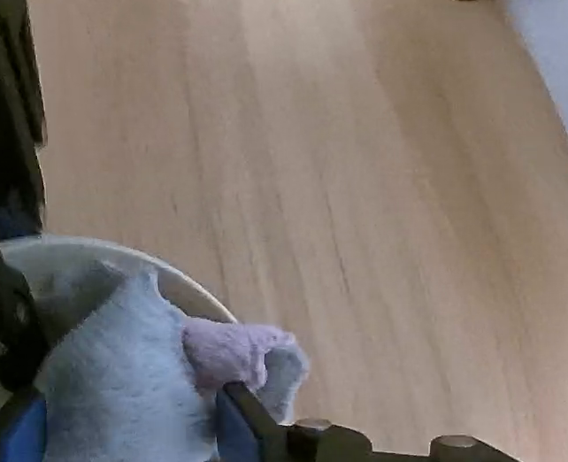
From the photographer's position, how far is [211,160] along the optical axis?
329mm

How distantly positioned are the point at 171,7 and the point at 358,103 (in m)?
0.123

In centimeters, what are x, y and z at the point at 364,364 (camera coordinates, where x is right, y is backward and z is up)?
(4.0, -30.7, -6.2)

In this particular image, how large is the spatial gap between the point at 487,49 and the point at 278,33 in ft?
0.543

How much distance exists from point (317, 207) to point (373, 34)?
145mm

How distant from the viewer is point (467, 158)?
39.2 cm

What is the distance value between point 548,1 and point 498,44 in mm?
52

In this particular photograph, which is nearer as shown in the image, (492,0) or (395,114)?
(395,114)

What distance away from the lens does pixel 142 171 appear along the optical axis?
314mm

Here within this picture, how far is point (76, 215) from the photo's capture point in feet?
0.954

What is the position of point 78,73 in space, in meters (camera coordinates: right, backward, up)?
(-0.106, -0.326, 0.084)

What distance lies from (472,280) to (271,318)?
0.122m

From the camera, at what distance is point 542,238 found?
386 mm

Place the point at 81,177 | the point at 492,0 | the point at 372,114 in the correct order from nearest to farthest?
1. the point at 81,177
2. the point at 372,114
3. the point at 492,0

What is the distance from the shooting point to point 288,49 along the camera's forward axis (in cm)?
38.2

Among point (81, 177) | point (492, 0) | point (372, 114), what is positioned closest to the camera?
point (81, 177)

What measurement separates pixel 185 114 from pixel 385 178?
0.378ft

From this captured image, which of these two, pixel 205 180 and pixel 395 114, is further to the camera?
pixel 395 114

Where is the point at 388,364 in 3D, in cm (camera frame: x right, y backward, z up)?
(5.2, -31.2, -6.3)

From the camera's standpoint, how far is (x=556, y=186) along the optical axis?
1.348 feet

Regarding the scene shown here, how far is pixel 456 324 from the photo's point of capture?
33.6cm

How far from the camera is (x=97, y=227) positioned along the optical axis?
0.291 metres
